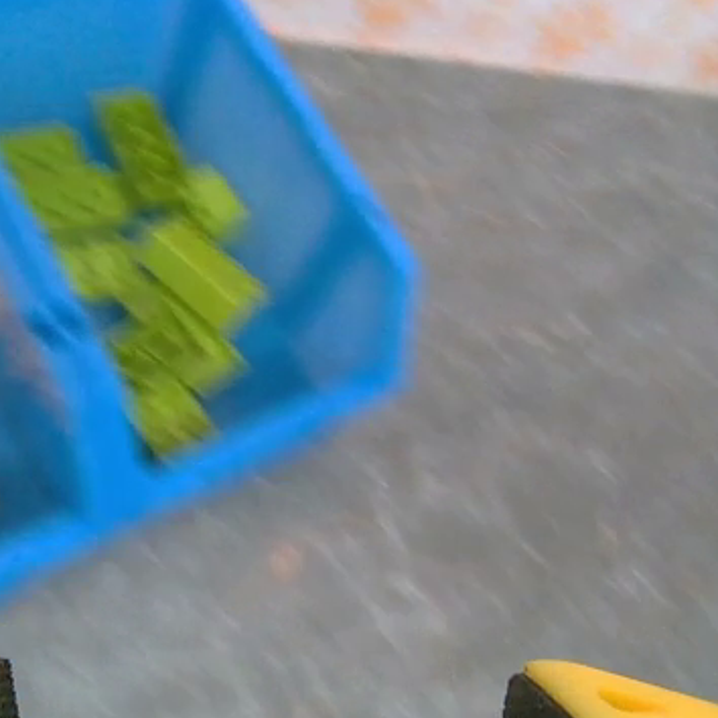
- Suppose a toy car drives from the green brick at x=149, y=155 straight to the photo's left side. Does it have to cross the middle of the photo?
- no
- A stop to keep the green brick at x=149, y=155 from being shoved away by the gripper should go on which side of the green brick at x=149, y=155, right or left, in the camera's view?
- left
